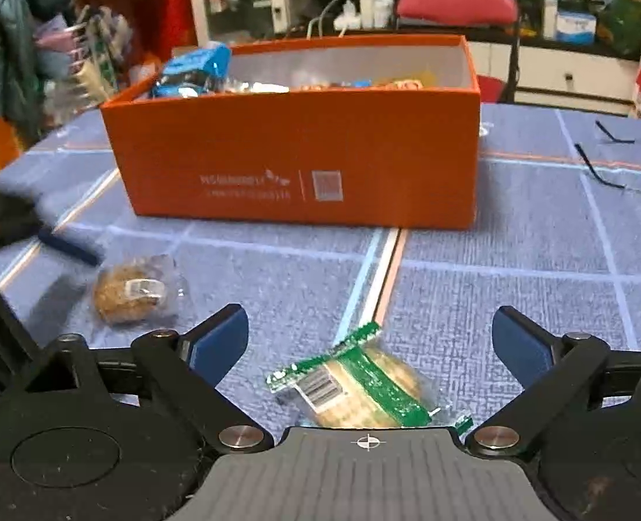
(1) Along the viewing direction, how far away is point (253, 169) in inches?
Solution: 11.7 inches
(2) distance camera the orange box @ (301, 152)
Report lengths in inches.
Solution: 11.0 inches
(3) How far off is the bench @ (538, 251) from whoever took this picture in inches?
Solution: 10.4 inches
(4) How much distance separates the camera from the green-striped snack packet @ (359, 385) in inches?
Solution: 7.4 inches
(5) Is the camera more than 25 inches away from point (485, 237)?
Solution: no
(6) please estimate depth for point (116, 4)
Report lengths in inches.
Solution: 55.2 inches
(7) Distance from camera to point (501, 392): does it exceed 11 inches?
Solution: no
